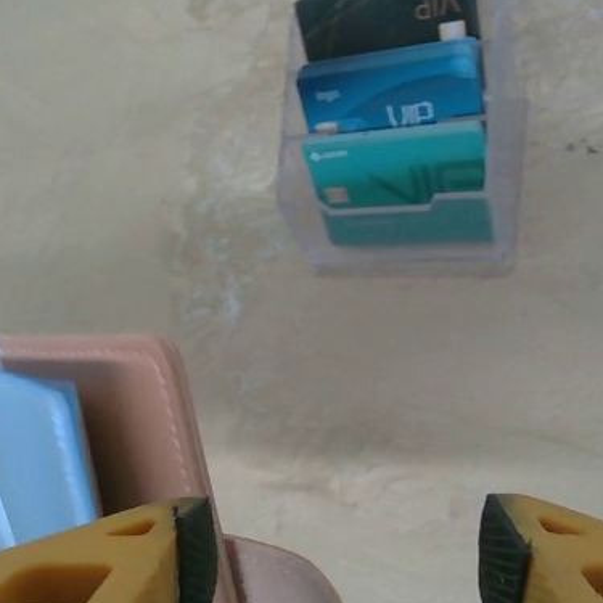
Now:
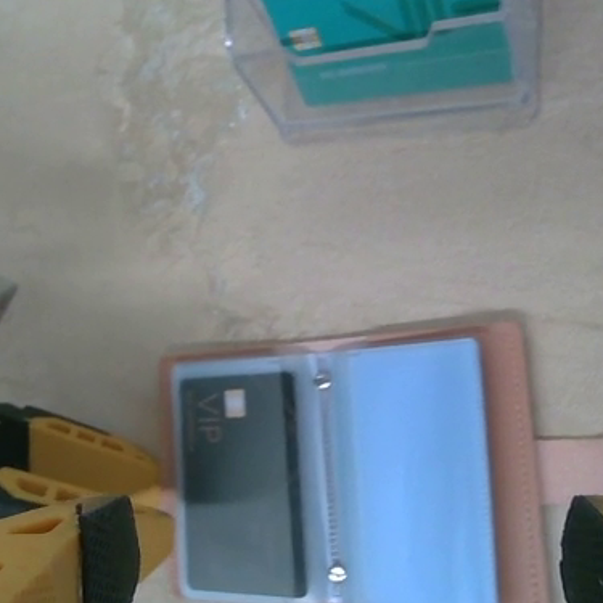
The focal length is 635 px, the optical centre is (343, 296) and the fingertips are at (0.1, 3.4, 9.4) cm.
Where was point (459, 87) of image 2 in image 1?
[453, 242]
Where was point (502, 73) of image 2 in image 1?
[485, 234]
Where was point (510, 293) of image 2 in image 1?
[486, 407]
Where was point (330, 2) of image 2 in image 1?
[359, 172]
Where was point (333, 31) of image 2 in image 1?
[359, 192]
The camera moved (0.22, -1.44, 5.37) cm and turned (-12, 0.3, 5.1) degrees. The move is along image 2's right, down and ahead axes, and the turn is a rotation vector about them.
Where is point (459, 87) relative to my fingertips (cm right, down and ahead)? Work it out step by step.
In image 1: (453, 242)
Lens distortion: small, but there's too little parallax to triangulate reliably
Depth by eye: about 22.9 cm
Right of the camera = (x - centre x) * depth / focal length = (459 - 343) * 22.9 / 635 = 4.2 cm
Down from the camera = (y - centre y) * depth / focal length = (87 - 296) * 22.9 / 635 = -7.5 cm
From the fingertips = (right, down, depth) - fingertips = (4.2, -7.5, 22.9) - (0.1, 3.4, 9.4) = (4.1, -10.9, 13.5) cm
Between the fingers? no
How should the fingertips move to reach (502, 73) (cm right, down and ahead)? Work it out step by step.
In image 1: (485, 234)
Lens distortion: small
Without the rotation = (485, 234) rotated by (12, -0.3, -5.1) degrees = (476, 82)
Shift in x = 476 - 502 = -26 px
Pixels from centre = 476 - 343 = 133 px
Depth = (focal length * move right - pixels from centre * move ahead) / shift = (635 * 0.22 - 133 * 5.37) / (-26) = (139.7 - 714.21) / (-26) = -574.51 / (-26) = 22.1 cm
Right of the camera = (x - centre x) * depth / focal length = (502 - 343) * 22.1 / 635 = 5.5 cm
Down from the camera = (y - centre y) * depth / focal length = (73 - 296) * 22.1 / 635 = -7.8 cm
From the fingertips = (right, down, depth) - fingertips = (5.5, -7.8, 22.1) - (0.1, 3.4, 9.4) = (5.4, -11.2, 12.7) cm
Between the fingers? no
